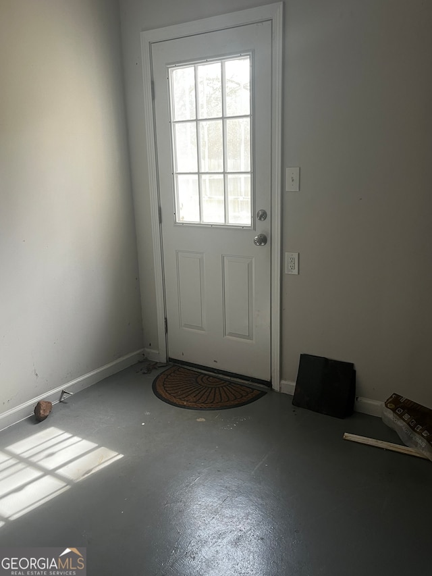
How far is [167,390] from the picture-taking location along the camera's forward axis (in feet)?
10.0

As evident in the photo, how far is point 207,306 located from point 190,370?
49 cm

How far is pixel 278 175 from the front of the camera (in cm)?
271

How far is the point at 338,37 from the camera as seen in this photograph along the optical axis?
2.40 meters

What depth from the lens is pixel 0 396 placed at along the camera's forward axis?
264 cm

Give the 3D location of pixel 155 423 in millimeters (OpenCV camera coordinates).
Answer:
(-335, 753, 2682)

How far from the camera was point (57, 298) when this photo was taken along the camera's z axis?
2918 millimetres

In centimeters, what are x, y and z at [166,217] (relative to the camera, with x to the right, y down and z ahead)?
(-33, -47, 322)

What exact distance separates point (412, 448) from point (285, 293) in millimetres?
1057

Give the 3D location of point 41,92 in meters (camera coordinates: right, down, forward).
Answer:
(-0.97, -1.08, 2.67)

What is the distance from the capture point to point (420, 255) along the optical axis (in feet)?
7.86

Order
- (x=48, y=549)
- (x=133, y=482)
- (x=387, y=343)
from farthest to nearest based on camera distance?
(x=387, y=343)
(x=133, y=482)
(x=48, y=549)

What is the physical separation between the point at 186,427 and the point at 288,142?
166 centimetres

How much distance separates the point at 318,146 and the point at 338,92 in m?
0.28

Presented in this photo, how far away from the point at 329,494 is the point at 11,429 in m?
1.73

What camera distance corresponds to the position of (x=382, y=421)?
8.61 feet

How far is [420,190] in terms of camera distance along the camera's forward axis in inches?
92.2

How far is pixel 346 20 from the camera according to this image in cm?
237

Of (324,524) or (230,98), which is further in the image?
(230,98)

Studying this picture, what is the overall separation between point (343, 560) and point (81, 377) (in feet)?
6.45

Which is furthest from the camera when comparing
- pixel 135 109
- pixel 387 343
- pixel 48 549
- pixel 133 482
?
pixel 135 109

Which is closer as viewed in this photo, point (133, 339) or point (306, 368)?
point (306, 368)
